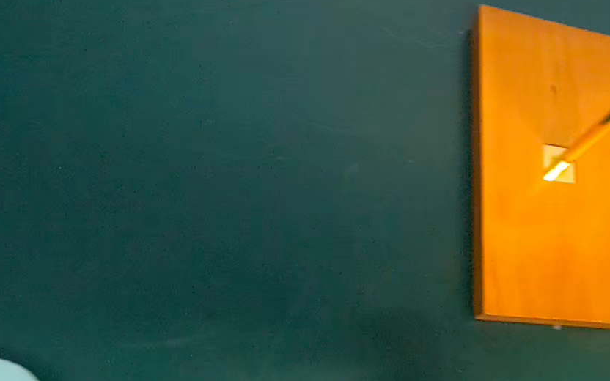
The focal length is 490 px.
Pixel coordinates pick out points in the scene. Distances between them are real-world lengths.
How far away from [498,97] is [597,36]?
0.341 feet

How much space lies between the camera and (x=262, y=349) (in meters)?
0.294

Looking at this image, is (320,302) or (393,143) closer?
(320,302)

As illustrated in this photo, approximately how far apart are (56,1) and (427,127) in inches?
9.08

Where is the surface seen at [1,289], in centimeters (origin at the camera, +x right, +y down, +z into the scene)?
(-15.8, 5.3, 30.2)

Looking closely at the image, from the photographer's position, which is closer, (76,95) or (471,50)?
(76,95)

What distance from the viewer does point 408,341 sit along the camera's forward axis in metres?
0.299

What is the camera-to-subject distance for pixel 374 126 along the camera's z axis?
0.351 meters

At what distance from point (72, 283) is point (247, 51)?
0.557ft

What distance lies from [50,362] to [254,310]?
10.7 cm

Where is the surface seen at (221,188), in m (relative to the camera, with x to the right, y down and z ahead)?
(-0.048, 0.003, 0.329)

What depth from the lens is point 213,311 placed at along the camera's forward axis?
0.302 metres

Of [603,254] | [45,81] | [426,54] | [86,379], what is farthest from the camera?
[426,54]

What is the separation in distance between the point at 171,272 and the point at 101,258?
3.7 cm

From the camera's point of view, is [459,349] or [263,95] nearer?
[459,349]

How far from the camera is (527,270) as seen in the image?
0.301 m

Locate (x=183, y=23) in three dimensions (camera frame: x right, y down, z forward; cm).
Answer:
(-7.0, -9.0, 36.7)

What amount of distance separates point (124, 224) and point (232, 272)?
0.211 ft

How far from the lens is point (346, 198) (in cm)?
33.2

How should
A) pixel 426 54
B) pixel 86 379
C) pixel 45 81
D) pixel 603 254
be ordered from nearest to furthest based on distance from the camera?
pixel 86 379 → pixel 603 254 → pixel 45 81 → pixel 426 54

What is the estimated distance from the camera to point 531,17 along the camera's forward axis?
371mm

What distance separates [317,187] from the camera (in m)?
0.333

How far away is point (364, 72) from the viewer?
36.6 cm
